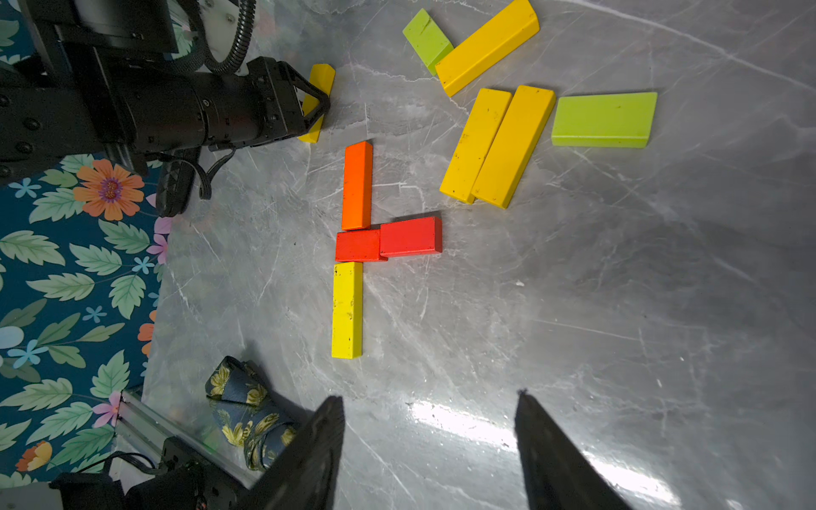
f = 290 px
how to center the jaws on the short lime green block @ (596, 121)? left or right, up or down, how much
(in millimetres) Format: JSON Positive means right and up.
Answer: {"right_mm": 123, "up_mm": 73}
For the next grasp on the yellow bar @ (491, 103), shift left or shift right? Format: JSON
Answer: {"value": "right"}
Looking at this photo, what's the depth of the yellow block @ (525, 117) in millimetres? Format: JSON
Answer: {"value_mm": 224}
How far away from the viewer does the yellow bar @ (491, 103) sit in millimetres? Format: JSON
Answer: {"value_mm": 241}
